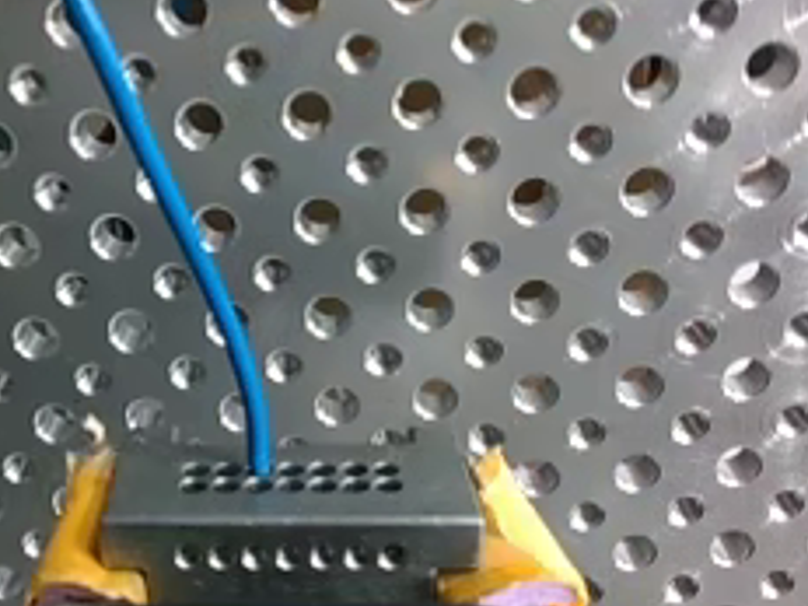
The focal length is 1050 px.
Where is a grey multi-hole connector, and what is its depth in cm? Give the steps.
Location: (334, 534)
Opposite edges: (106, 523), (480, 523)
Span in the image = 480 - 106 = 374 px
True span: about 4.0 cm
Distance from the camera = focal length * true span / span in the image = 1050 * 4.0 / 374 = 11.2 cm
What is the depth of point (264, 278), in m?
0.208
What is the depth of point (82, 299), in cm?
21.2
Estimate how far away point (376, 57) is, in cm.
18.9
